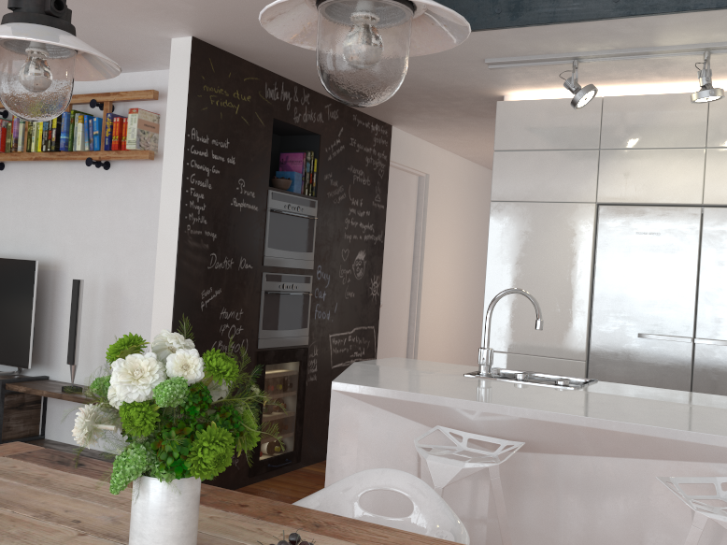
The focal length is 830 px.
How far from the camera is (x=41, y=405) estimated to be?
216 inches

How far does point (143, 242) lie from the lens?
512cm

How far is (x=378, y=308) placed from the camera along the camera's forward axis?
647 cm

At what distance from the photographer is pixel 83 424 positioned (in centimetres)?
154

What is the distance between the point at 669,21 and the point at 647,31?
0.15 meters

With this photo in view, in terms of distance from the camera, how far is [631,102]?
476 cm

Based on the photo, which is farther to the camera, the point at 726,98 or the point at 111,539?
the point at 726,98

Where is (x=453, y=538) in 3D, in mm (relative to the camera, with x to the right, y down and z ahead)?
(251, 744, 2334)

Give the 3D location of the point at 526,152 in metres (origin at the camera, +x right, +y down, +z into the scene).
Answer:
(0.98, -0.72, 5.03)

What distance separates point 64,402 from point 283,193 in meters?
2.00

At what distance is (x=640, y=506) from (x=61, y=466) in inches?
75.5

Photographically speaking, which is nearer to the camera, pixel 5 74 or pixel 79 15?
pixel 5 74

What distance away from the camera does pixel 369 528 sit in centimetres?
190

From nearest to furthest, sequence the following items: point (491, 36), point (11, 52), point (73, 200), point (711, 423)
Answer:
point (11, 52) → point (711, 423) → point (491, 36) → point (73, 200)

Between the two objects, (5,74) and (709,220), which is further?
(709,220)

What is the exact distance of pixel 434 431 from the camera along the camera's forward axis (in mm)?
3122

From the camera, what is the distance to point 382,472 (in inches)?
102

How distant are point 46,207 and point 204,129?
1.72 metres

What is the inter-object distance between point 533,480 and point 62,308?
354cm

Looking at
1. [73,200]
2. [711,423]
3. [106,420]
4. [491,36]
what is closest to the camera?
[106,420]

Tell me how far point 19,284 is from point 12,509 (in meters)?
3.82

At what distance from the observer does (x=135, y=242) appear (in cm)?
515

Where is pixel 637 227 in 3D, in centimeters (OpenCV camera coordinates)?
(154, -25, 473)
